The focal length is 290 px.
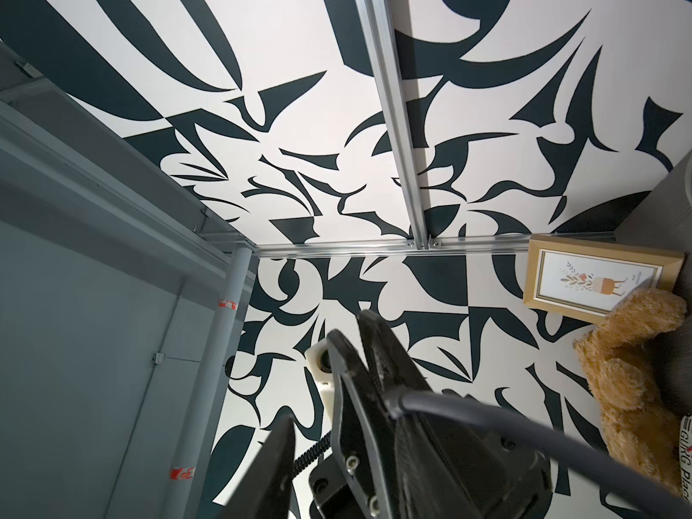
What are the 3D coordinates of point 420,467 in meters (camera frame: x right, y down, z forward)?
(0.019, 0.049, 0.073)

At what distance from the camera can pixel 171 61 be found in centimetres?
41.4

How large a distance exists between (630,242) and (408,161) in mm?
443

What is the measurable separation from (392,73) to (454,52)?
0.269 feet

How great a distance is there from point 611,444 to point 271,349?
2.379ft

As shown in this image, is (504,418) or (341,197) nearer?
(504,418)

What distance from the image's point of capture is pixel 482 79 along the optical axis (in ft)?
1.26

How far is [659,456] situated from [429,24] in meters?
0.61

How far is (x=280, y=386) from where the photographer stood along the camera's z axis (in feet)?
2.51

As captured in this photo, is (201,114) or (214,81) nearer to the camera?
(214,81)

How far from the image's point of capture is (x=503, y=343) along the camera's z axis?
2.117ft

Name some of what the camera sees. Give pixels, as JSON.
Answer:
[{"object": "dark charging cable", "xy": [488, 420]}]

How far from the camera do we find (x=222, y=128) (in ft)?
1.68

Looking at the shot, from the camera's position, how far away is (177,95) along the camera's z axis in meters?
0.46

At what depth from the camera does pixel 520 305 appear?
2.178ft

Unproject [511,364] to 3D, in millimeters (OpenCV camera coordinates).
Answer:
(361, 213, 625)

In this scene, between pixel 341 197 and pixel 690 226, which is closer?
pixel 690 226

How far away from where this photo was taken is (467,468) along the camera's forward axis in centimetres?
9.3
